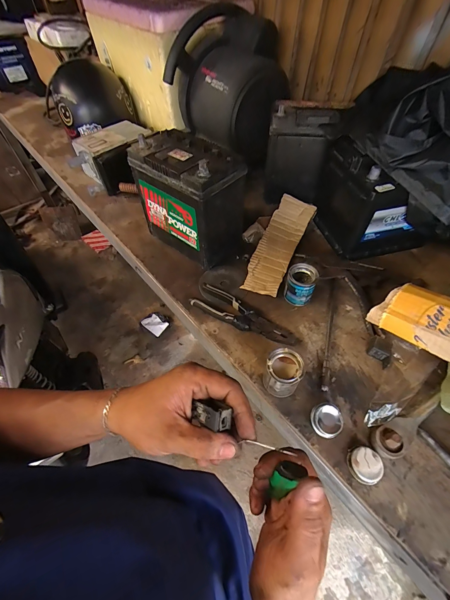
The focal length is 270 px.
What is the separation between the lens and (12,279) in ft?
3.434

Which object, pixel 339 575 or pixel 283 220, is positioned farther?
pixel 339 575

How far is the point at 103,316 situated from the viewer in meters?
1.743

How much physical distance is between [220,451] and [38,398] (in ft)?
0.720

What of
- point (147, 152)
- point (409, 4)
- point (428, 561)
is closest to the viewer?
point (428, 561)

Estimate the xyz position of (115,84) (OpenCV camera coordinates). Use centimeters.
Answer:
(-33.6, -66.1, 82.9)

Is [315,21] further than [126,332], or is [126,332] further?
[126,332]

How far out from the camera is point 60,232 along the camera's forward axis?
2120 millimetres

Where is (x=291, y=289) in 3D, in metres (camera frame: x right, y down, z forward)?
(0.126, -0.020, 0.510)

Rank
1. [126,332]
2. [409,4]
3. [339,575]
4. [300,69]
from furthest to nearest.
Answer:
[126,332] → [339,575] → [300,69] → [409,4]

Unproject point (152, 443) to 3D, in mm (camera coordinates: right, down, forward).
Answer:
(-61, 120, 226)

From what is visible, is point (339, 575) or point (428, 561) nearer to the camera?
point (428, 561)

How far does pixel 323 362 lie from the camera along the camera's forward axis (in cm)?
44.7

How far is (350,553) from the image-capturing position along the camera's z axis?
105.2cm

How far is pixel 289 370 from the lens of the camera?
41.5 cm

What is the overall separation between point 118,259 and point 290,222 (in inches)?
67.95

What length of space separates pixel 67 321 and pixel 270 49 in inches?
66.38

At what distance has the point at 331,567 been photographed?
3.410 ft

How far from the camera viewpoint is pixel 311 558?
0.184 m

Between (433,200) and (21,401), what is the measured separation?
2.124 feet

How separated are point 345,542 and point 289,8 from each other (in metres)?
1.807

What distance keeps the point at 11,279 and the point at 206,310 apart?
0.957 m

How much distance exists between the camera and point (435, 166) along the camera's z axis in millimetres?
433
